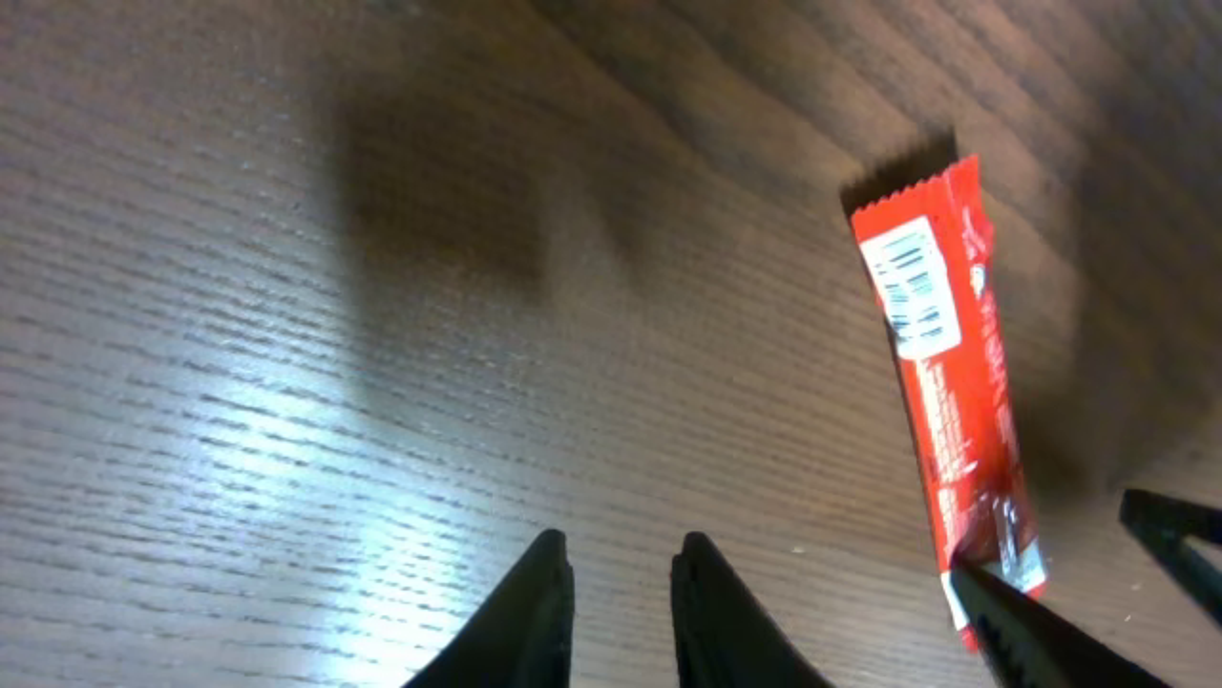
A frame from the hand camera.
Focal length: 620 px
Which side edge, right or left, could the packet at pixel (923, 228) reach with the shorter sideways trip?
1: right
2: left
1: right
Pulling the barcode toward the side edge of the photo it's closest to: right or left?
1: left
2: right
2: right
